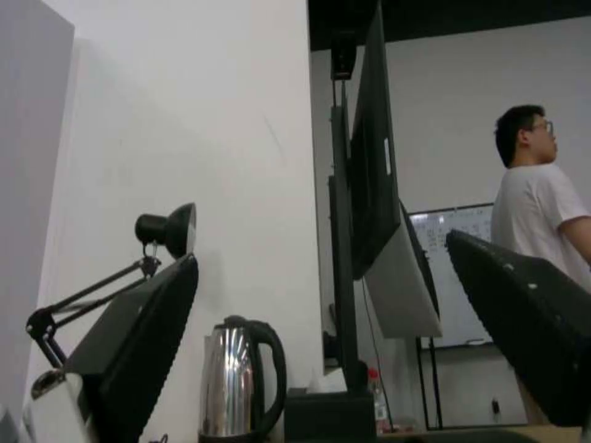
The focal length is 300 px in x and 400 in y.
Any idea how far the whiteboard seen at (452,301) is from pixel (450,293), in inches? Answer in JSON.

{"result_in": 2.1}

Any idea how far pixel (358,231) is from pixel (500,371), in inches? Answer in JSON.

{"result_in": 92.2}

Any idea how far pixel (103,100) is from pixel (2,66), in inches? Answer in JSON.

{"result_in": 9.4}

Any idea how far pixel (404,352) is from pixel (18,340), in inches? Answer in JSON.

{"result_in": 100.8}

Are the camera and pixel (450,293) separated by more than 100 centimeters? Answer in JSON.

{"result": true}

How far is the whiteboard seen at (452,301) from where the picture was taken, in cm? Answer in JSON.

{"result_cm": 259.0}

